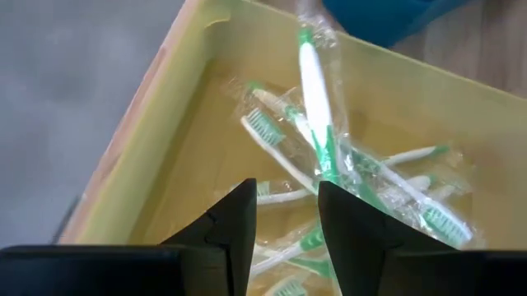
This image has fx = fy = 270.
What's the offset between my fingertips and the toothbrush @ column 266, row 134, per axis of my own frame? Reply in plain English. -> I'd say 1.0 centimetres to the left, 0.4 centimetres up and 7.5 centimetres forward.
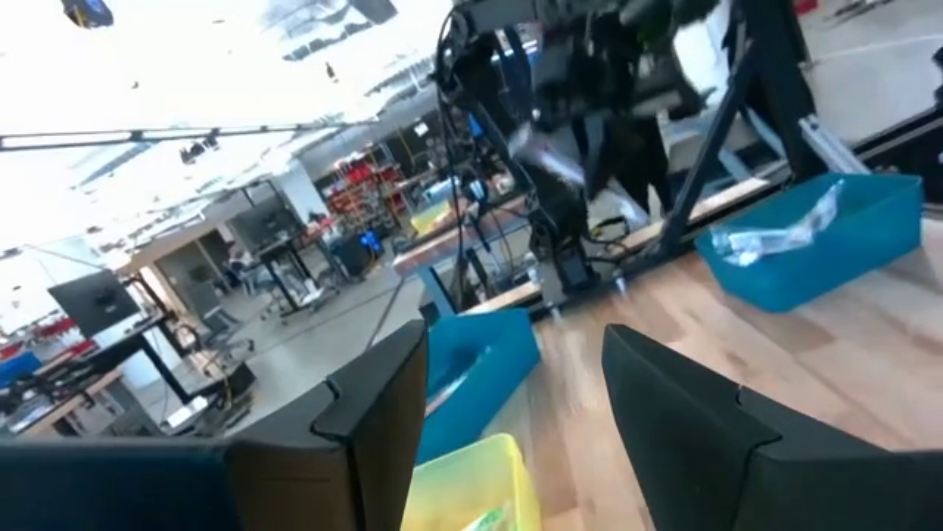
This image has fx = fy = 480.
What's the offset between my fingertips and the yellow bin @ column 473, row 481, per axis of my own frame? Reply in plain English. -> I'd say 1.2 centimetres to the left, 27.3 centimetres down and 24.4 centimetres forward.
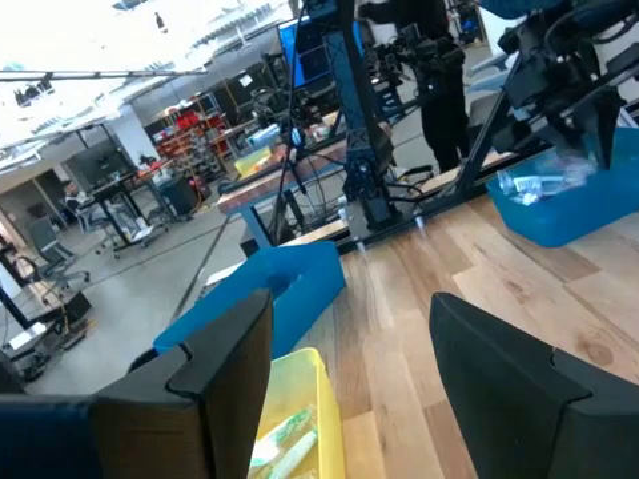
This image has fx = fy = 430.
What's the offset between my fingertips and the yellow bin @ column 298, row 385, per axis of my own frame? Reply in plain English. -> I'd say 2.7 centimetres to the left, 23.1 centimetres down and 26.8 centimetres forward.
